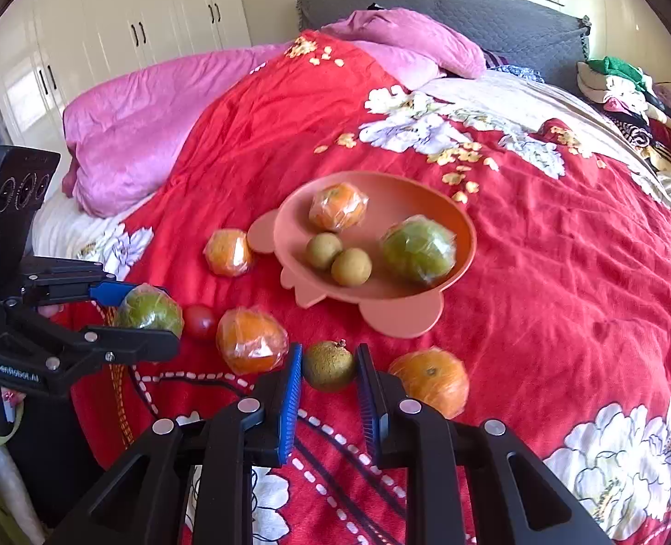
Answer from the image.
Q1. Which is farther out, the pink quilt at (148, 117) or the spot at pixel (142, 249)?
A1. pink quilt at (148, 117)

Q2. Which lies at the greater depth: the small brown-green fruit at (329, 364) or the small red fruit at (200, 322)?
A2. small red fruit

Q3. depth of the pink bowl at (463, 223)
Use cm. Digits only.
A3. 19.2

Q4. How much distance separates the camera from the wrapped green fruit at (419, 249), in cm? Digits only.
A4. 16.4

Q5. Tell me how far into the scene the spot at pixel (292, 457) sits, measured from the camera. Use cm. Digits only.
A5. 12.3

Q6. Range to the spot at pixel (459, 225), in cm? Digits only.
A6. 19.4

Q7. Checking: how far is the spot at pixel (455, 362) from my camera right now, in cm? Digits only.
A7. 12.3

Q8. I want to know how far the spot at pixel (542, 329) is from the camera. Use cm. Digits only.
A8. 13.7

